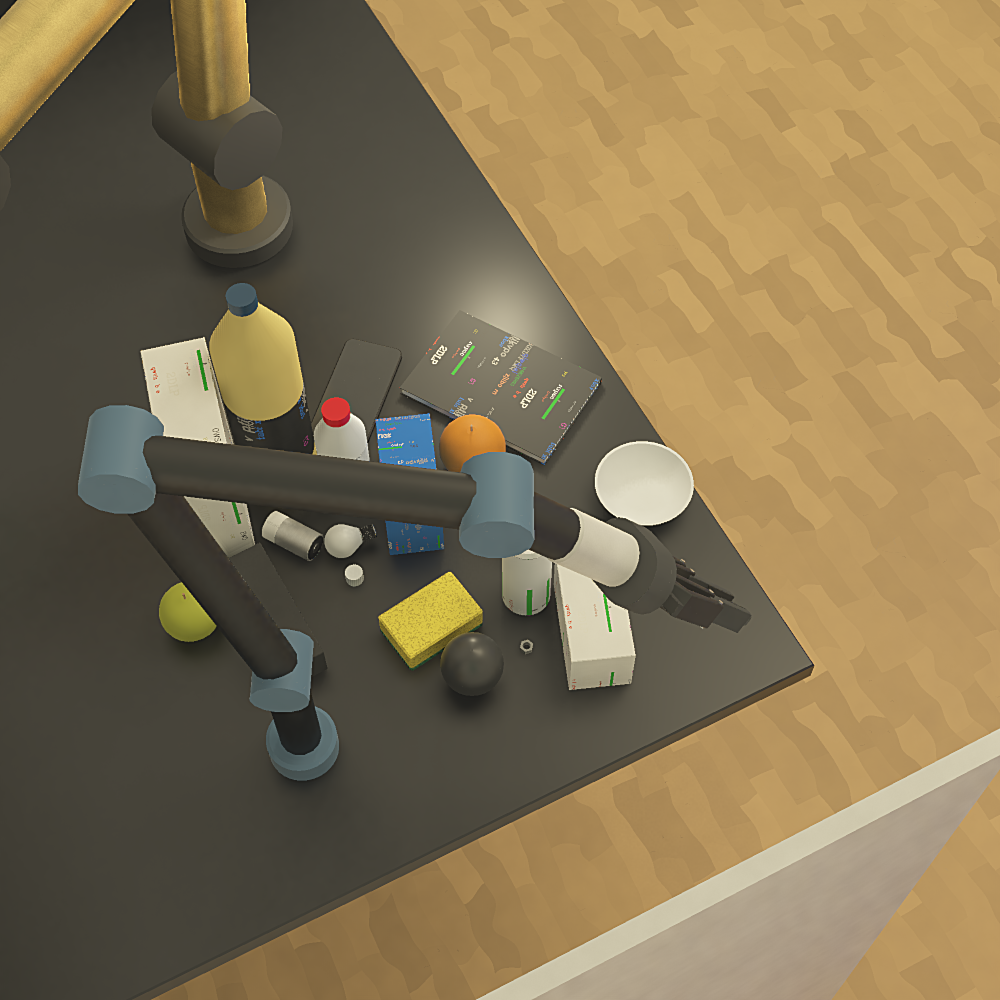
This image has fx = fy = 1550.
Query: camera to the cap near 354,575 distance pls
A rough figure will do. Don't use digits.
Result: six feet
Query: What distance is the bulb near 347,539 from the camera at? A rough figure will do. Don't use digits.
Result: six feet
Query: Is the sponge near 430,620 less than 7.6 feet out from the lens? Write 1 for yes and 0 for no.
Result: 1
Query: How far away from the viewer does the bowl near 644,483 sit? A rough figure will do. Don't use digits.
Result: six feet
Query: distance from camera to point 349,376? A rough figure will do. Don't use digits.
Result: six feet
